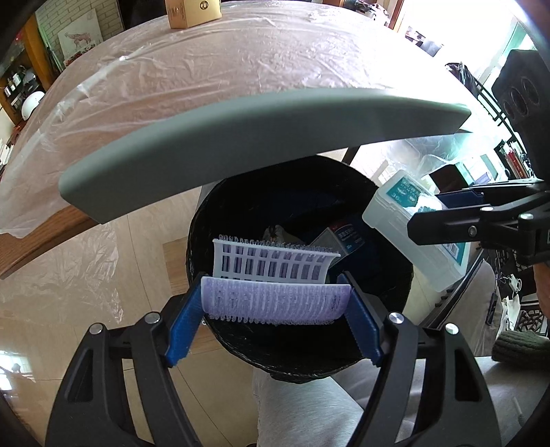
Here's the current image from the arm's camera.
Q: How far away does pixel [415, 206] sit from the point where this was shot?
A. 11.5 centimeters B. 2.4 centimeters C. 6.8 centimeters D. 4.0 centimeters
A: A. 11.5 centimeters
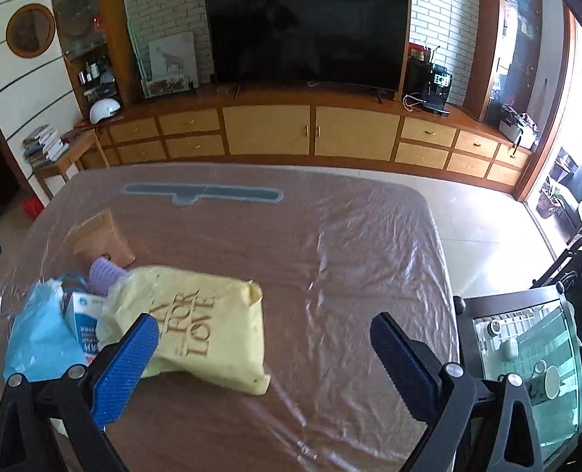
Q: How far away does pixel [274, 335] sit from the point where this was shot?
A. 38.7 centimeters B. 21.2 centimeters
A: B. 21.2 centimeters
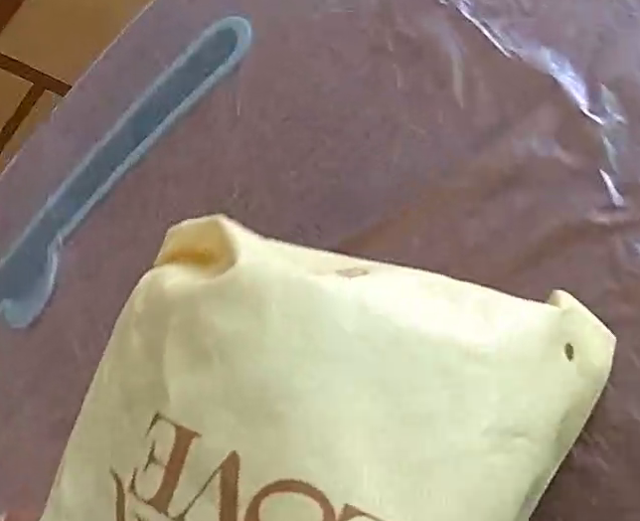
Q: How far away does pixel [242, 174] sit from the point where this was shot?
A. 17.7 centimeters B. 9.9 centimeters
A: A. 17.7 centimeters
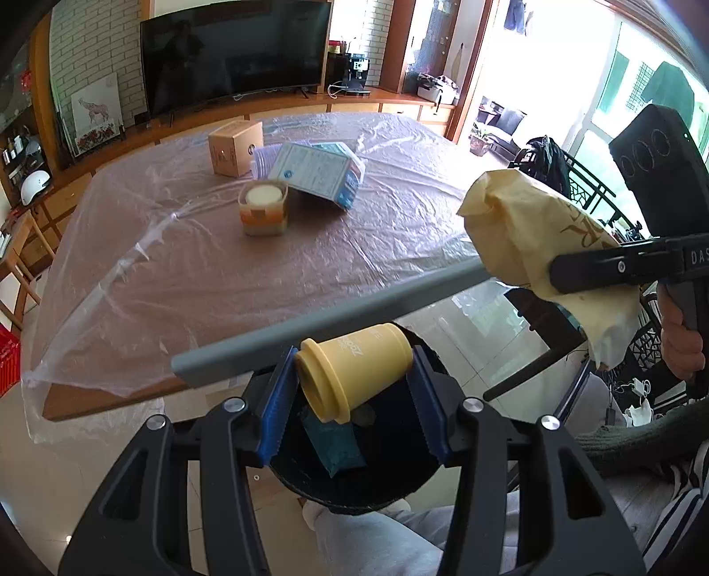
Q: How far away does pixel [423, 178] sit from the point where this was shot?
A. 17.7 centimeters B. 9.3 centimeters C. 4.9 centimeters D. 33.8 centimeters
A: D. 33.8 centimeters
